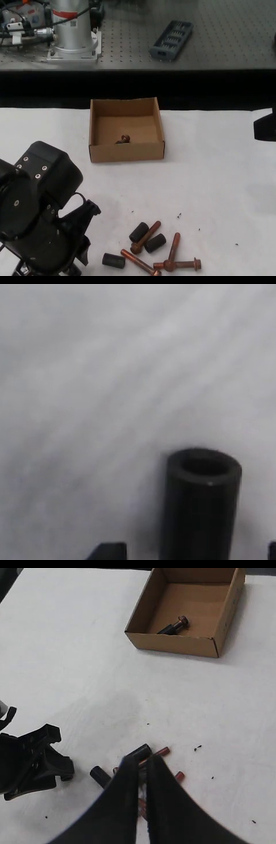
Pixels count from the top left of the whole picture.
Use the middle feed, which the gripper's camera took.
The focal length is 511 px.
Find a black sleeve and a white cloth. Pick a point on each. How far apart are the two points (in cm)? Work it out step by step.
Black sleeve: pixel (200, 523), depth ≈ 11.3 cm
White cloth: pixel (16, 341), depth ≈ 10.3 cm
Difference across the image ≈ 5.3 cm
Depth difference = 11.3 − 10.3 = 1.0 cm
Straight-line distance = √(difference across the image² + depth difference²) = √(5.3² + 1.0²) = 5.4 cm
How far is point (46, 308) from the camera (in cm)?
10.2
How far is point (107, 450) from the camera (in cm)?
11.8
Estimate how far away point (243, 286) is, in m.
0.111
